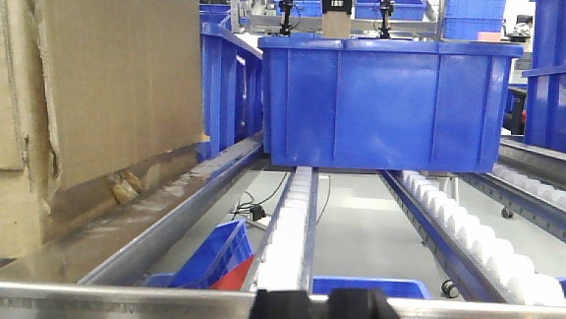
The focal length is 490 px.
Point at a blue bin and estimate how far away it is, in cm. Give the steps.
Pixel: (388, 97)
Endpoints: (264, 98), (504, 110)
Span in the image = sqrt((504 - 264)^2 + (110 - 98)^2) = 240 px
Actual span: about 32.8 cm
Depth = focal length * actual span / span in the image = 490 * 32.8 / 240 = 67.0 cm
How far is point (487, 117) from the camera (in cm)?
65.8
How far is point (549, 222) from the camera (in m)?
0.549
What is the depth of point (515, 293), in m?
0.286
